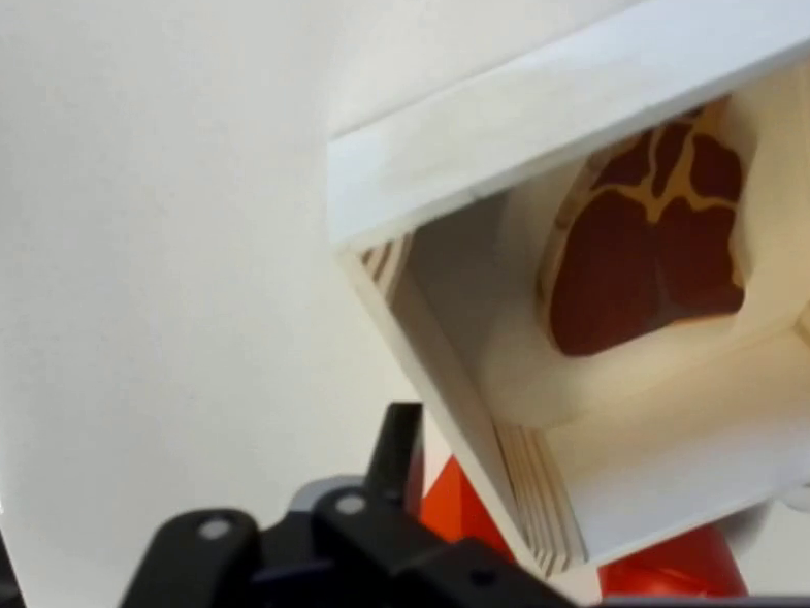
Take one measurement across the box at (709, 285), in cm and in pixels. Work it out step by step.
True size ~ 14.0 cm
Edges: (602, 21), (792, 488)
Size in the image = sqrt((792 - 602)**2 + (488 - 21)**2) = 504 px
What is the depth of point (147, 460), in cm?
25.3
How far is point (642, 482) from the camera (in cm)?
24.0
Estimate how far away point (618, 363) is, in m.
0.262
